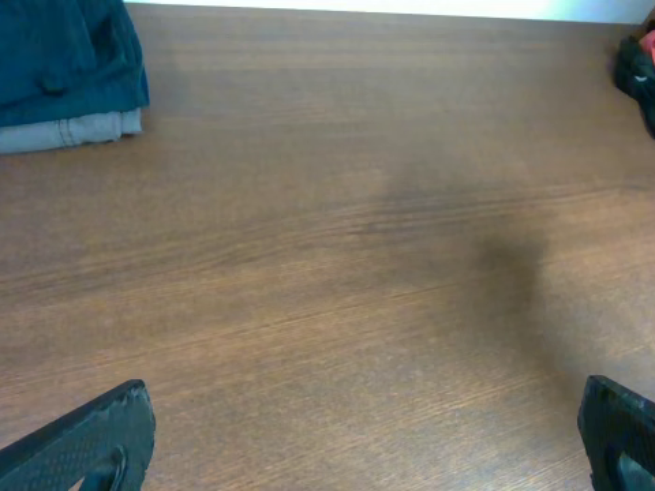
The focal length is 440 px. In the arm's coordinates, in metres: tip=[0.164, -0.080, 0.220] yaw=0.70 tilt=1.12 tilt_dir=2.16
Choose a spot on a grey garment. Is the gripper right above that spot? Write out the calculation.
Grey garment: pixel (93, 128)
Spot straight below the gripper: below the picture
Error right in the picture ~ -0.209 m
Error up in the picture ~ 0.297 m
Picture right, in the arm's axes = (cos(yaw), sin(yaw)) = (cos(0.70), sin(0.70)) = (0.765, 0.644)
Picture up, in the arm's axes = (-sin(yaw), cos(yaw)) = (-0.644, 0.765)
Move = error right * picture right + error up * picture up = -0.209 * (0.765, 0.644) + 0.297 * (-0.644, 0.765) = (-0.351, 0.093) m
New position = tip + move = (0.164, -0.080) + (-0.351, 0.093) = (-0.187, 0.013) m
Distance to move = sqrt((-0.351)**2 + 0.093**2) = 0.363 m
Lined up (within 0.02 m)? 0.363 >= 0.02, so no
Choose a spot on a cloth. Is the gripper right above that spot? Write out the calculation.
Cloth: pixel (36, 59)
Spot straight below the gripper: below the picture
Error right in the picture ~ -0.256 m
Error up in the picture ~ 0.327 m
Picture right, in the arm's axes = (cos(yaw), sin(yaw)) = (cos(0.70), sin(0.70)) = (0.765, 0.644)
Picture up, in the arm's axes = (-sin(yaw), cos(yaw)) = (-0.644, 0.765)
Move = error right * picture right + error up * picture up = -0.256 * (0.765, 0.644) + 0.327 * (-0.644, 0.765) = (-0.406, 0.085) m
New position = tip + move = (0.164, -0.080) + (-0.406, 0.085) = (-0.242, 0.005) m
Distance to move = sqrt((-0.406)**2 + 0.085**2) = 0.415 m
Lined up (within 0.02 m)? 0.415 >= 0.02, so no
